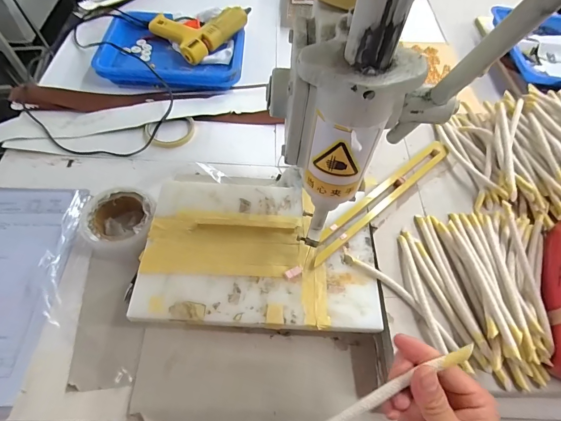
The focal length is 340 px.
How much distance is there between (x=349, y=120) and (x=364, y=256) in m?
0.250

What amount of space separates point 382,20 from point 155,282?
0.360m

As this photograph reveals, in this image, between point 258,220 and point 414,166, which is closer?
point 258,220

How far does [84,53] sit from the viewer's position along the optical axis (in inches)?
27.90

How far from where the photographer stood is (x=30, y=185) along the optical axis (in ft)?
1.800

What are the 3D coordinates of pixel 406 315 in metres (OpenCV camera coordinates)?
(0.150, 0.126, 0.412)

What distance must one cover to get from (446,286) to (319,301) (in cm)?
15.8

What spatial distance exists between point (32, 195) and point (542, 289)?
28.80 inches

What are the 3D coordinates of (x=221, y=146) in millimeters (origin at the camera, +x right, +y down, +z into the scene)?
(-109, -116, 627)

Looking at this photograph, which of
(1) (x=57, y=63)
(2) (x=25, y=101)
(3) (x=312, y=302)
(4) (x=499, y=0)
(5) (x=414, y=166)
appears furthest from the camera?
(4) (x=499, y=0)

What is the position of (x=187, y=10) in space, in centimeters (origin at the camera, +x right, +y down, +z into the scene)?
(-24.6, -52.6, 89.9)

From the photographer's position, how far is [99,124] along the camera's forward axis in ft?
2.009

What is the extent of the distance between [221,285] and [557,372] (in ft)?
1.268

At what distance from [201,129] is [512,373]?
1.874 feet

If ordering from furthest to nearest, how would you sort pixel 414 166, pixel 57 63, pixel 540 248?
1. pixel 57 63
2. pixel 414 166
3. pixel 540 248

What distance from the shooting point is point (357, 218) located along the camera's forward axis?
1.567 ft

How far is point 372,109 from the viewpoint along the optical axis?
23.2cm

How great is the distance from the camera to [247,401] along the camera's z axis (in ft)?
1.337

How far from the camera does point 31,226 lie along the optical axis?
498mm

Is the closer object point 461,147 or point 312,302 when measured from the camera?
point 312,302

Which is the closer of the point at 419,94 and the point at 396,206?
the point at 419,94

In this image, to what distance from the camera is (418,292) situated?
1.367ft

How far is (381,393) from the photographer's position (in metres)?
0.268
